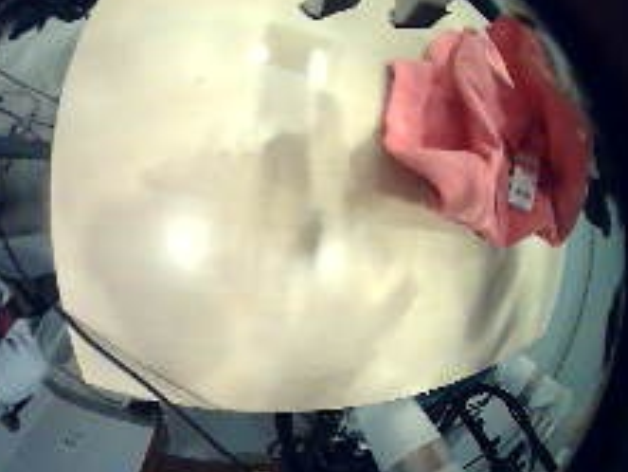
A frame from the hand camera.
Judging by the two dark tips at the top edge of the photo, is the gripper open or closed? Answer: Open, with a gap between the tips
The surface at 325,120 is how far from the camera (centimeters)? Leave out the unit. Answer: 16.1
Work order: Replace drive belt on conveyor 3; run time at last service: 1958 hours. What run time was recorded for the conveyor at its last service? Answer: 1958 hours
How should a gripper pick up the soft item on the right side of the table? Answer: Pinch a raised fold and lift gently
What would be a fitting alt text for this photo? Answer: A crumpled pinkish-red cloth item lies on a pale, shiny table with cables and clutter around its edges.
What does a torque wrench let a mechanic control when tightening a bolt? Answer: It lets the mechanic control how much turning force is applied to the bolt.
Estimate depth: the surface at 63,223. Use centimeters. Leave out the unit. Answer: 9.9
